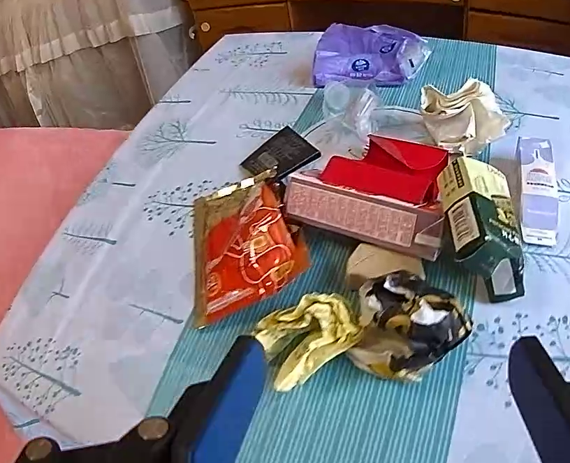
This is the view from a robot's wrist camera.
> Say how far the pink box near (364, 211) is from the surface at (470, 279). (in centimeters) Leave out the unit.
10.3
> What distance separates the crumpled black-and-gold wrapper near (413, 323) from the crumpled yellow wrapper near (309, 339), in centimeters? Leave out the unit.
7.3
> Tell me the distance from the camera to the crumpled yellow wrapper near (309, 339). (in centimeters) Leave out the unit.
28.5
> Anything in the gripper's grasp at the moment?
No, the gripper is open and isn't holding anything.
> The green carton near (483, 223) to the orange foil packet near (245, 251), how far, in centimeters? Leave out the unit.
19.0
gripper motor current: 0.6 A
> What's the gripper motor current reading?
0.6 A
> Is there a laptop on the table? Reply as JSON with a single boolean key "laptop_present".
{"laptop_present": false}
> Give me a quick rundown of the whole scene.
A table with a pale, plant-patterned cloth and a teal striped band has a pile of used packaging on it, including cartons, crumpled wrappers, a red and gold packet and a purple plastic package. Wooden furniture and some sheer cream fabric are behind it, with a pink surface off to the left.
